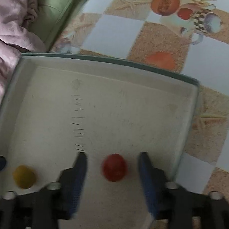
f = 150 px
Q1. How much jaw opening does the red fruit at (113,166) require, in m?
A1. 0.022 m

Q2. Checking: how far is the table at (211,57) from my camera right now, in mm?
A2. 128 mm

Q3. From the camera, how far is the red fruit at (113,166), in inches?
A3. 4.8 in

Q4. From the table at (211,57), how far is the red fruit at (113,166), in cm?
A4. 14.6 cm

